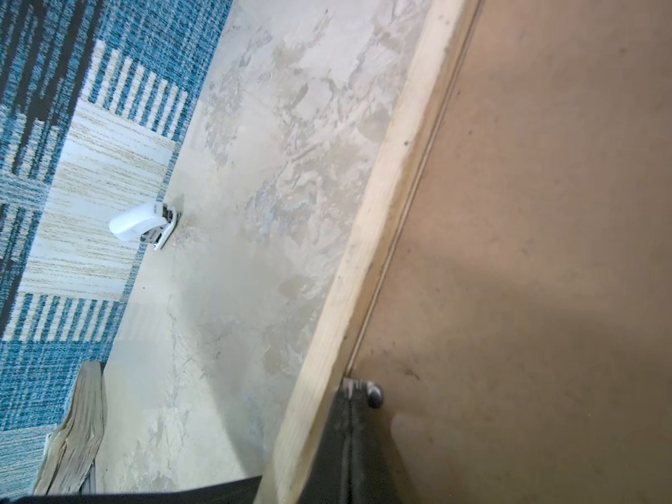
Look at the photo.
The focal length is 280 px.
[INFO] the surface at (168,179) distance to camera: 44.9 centimeters
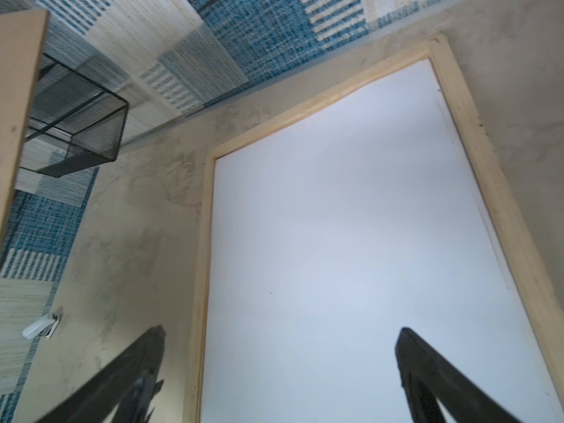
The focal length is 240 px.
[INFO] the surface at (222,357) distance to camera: 28.4 centimeters
